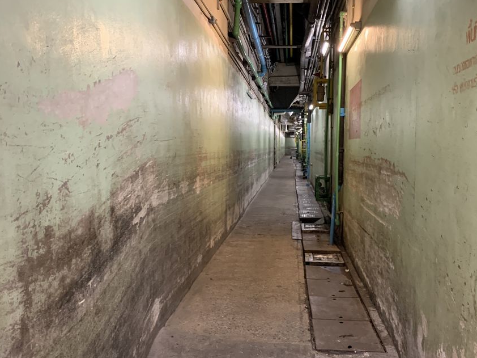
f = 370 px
Question: Distance of the vertical pipe at (338, 144) from the lens, in metres? Tell me briefly.
Answer: Roughly 4.73 m.

Question: is the rusty metal plate at (345, 336) further away than 2 m from cam
Yes or no?
Answer: yes

Question: The rusty metal plate at (345, 336) from the spot at pixel (13, 192), distance, in metres? Tell me briefly.
Answer: About 2.35 m.

